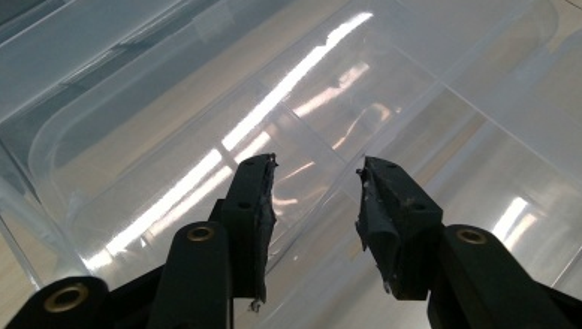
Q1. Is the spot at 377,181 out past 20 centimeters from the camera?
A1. no

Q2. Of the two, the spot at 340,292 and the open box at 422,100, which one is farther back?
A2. the open box at 422,100

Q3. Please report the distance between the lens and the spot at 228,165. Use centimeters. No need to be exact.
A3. 28 centimeters

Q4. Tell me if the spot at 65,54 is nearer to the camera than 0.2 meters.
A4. no

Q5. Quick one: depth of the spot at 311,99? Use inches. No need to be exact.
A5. 12 inches

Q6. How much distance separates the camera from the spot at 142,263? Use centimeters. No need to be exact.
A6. 25 centimeters

